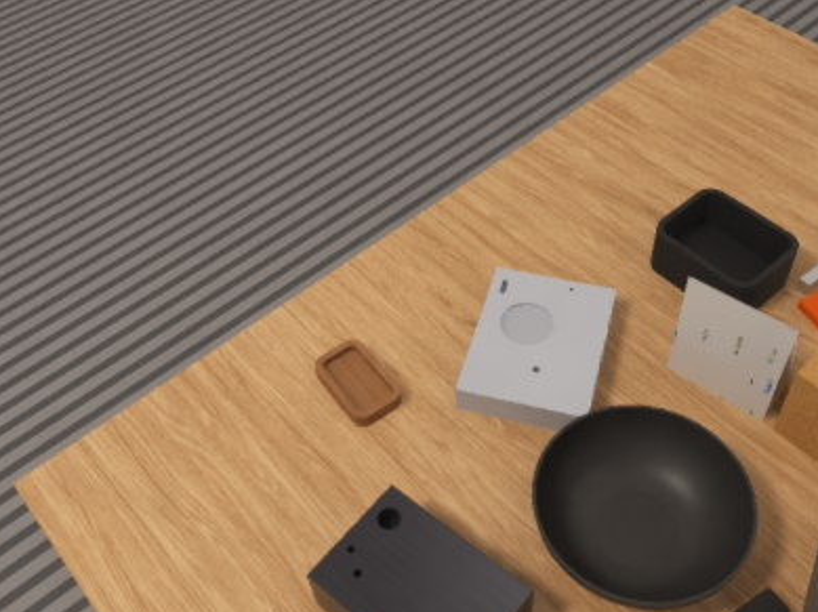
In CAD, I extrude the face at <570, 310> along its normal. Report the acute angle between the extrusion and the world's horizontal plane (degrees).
90°
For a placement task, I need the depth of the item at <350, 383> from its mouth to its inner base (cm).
0.8 cm
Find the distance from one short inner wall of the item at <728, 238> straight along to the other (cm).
10.0 cm
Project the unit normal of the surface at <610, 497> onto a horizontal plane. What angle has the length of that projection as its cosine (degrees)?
87°
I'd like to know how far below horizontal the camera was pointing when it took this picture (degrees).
51°
